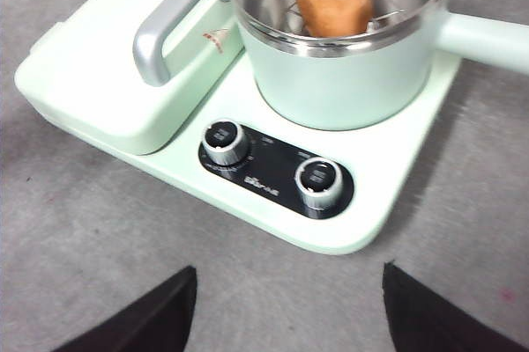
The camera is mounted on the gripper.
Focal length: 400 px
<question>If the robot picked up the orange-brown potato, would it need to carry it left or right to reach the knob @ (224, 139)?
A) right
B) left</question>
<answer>B</answer>
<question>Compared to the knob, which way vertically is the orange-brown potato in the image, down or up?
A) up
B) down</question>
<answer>A</answer>
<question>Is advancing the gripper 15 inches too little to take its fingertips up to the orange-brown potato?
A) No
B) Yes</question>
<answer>A</answer>
